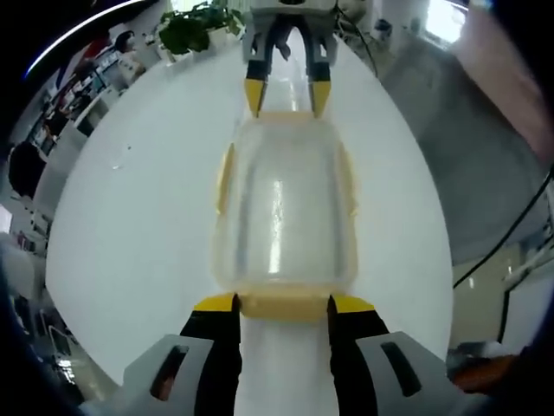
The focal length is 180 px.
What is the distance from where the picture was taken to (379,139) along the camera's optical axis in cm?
24.6

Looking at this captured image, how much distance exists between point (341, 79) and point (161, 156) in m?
0.413

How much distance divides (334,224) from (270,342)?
5.47 inches

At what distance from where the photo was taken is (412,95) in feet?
0.829

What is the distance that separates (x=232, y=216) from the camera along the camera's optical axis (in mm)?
182

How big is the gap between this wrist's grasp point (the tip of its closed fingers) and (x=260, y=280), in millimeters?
41

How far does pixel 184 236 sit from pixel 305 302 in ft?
0.554

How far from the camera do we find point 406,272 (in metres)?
0.167

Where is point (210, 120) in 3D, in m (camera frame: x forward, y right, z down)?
(0.298, -0.134, -0.162)

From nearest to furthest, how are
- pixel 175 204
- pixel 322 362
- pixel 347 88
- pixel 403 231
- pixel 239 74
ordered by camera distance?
pixel 322 362
pixel 403 231
pixel 175 204
pixel 347 88
pixel 239 74

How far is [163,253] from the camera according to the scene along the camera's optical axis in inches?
7.89

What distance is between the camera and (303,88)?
1.039 ft

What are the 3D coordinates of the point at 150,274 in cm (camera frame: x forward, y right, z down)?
(18.9, -17.8, 8.9)

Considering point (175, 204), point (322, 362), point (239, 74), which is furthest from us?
point (239, 74)

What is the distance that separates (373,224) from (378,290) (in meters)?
0.075

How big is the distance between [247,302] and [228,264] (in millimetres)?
81

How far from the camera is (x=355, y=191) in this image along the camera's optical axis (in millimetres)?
206

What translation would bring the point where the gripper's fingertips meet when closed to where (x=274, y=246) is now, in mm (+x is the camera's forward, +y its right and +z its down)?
(45, -5, -15)

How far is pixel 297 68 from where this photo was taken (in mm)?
366

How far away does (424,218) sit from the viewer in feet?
0.620

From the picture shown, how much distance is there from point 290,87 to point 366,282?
1.203ft

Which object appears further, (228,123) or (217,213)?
(228,123)

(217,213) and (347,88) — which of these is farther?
(347,88)

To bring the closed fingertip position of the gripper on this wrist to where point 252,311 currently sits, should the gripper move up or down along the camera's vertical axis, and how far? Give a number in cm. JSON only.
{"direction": "down", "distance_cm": 2.3}

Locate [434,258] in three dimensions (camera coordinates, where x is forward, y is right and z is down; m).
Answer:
(0.166, 0.192, 0.063)

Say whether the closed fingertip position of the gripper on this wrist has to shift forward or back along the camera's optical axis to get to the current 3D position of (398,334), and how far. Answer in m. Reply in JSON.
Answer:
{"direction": "back", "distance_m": 0.072}

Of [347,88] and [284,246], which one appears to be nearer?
[284,246]
